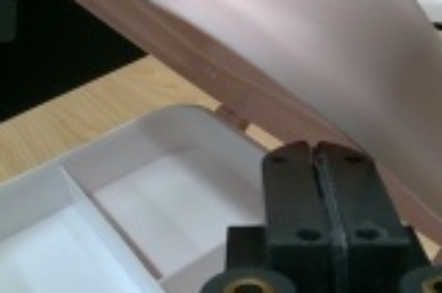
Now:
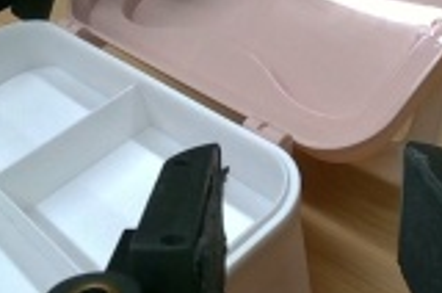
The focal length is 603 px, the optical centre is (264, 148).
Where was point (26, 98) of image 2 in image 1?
[177, 181]
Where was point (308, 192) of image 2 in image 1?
out of view
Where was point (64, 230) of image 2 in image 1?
out of view
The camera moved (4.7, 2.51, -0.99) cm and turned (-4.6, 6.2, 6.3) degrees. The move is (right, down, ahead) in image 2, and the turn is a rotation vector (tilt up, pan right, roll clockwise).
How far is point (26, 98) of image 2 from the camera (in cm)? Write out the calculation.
Match in image 1: (177, 181)
Lens distortion: small
With the camera's turn undone = (177, 181) rotated by (4.6, -6.2, -6.3) degrees = (111, 146)
Disparity in x = 111 - 26 = 85 px
Pixels from centre = 111 - 264 = -153 px
Depth = (focal length · move right - pixels from centre · move ahead) / disparity = (603 · 4.7 - (-153) · (-0.99)) / 85 = (2834.1 - 151.47) / 85 = 2682.63 / 85 = 31.6 cm
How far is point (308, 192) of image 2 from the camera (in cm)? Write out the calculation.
Match in image 1: out of view, so can't triangulate
Depth ≈ 37.8 cm
